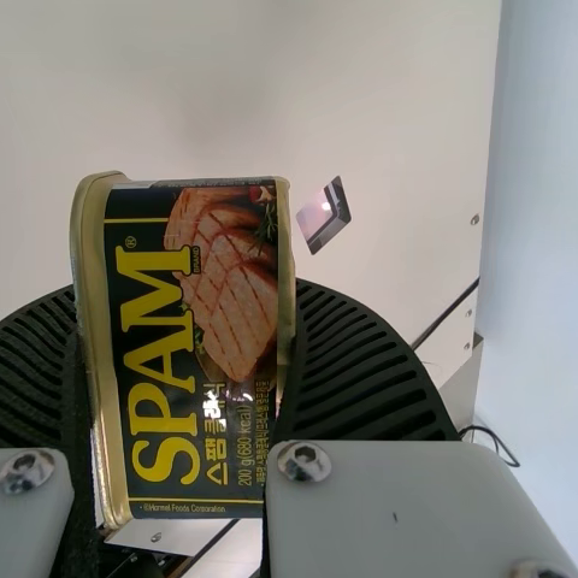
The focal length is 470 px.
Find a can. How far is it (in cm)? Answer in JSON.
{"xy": [182, 264], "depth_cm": 10.3}
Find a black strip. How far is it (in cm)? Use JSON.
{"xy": [467, 292], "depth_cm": 74.1}
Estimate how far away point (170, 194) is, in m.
0.102
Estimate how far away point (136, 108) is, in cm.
26.2
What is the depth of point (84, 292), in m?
0.104
